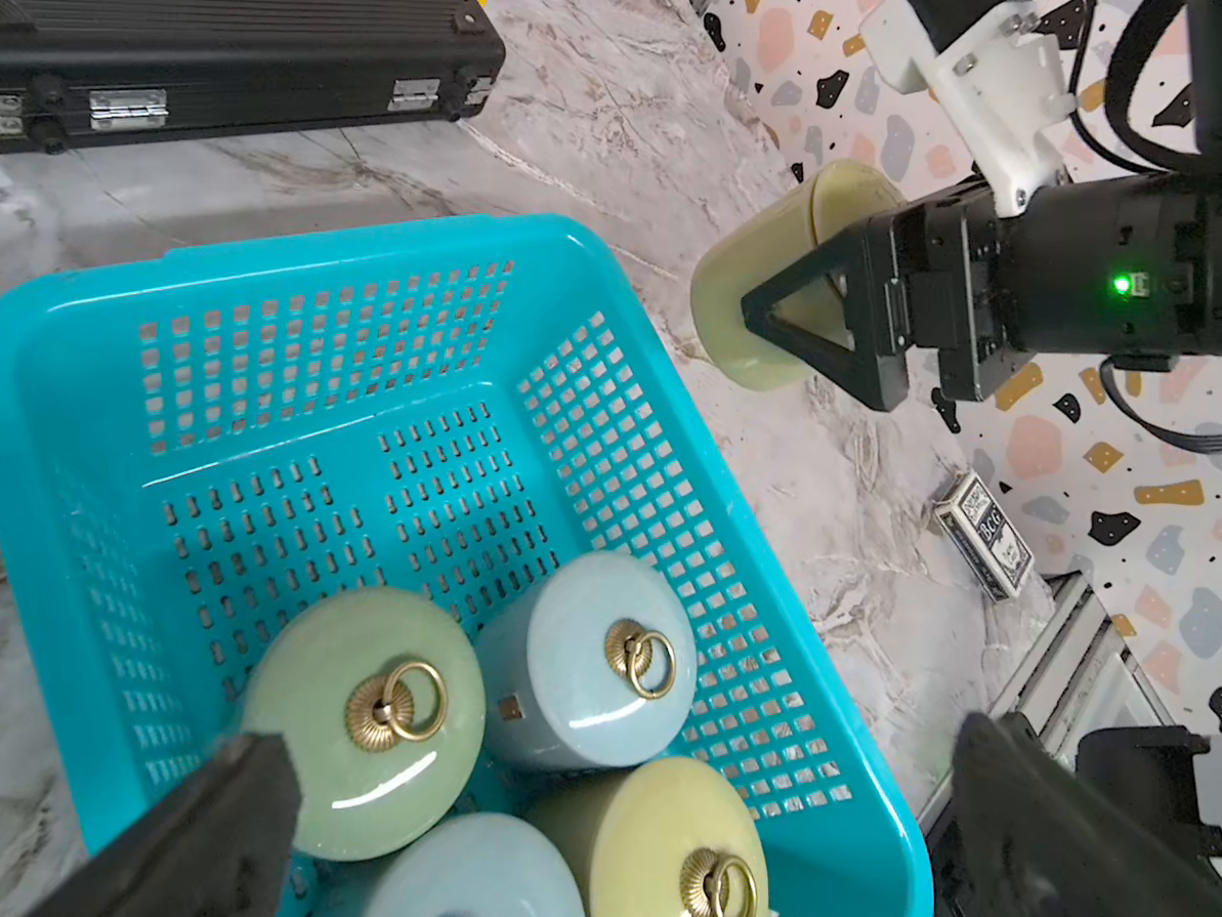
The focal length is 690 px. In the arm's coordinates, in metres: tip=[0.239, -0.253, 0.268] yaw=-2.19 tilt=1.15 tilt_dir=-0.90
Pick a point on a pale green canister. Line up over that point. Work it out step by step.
Pale green canister: at (361, 721)
Going straight down, the gripper lands at: (349, 825)
Error right in the picture ~ -0.004 m
Error up in the picture ~ 0.026 m
Picture right, in the arm's axes = (cos(yaw), sin(yaw)) = (cos(-2.19), sin(-2.19)) = (-0.580, -0.814)
Picture up, in the arm's axes = (-sin(yaw), cos(yaw)) = (0.814, -0.580)
Move = error right * picture right + error up * picture up = -0.004 * (-0.580, -0.814) + 0.026 * (0.814, -0.580) = (0.023, -0.012) m
Target = tip + move = (0.239, -0.253) + (0.023, -0.012) = (0.262, -0.265) m
Distance to move = sqrt(0.023**2 + (-0.012)**2) = 0.026 m
Lined up already (within 0.02 m)? 0.026 >= 0.02, so no
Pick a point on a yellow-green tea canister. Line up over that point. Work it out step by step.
Yellow-green tea canister: at (749, 253)
Going straight down, the gripper lands at: (349, 825)
Error right in the picture ~ 0.118 m
Error up in the picture ~ 0.213 m
Picture right, in the arm's axes = (cos(yaw), sin(yaw)) = (cos(-2.19), sin(-2.19)) = (-0.580, -0.814)
Picture up, in the arm's axes = (-sin(yaw), cos(yaw)) = (0.814, -0.580)
Move = error right * picture right + error up * picture up = 0.118 * (-0.580, -0.814) + 0.213 * (0.814, -0.580) = (0.105, -0.220) m
Target = tip + move = (0.239, -0.253) + (0.105, -0.220) = (0.344, -0.473) m
Distance to move = sqrt(0.105**2 + (-0.220)**2) = 0.244 m
Lined up already (within 0.02 m)? 0.244 >= 0.02, so no
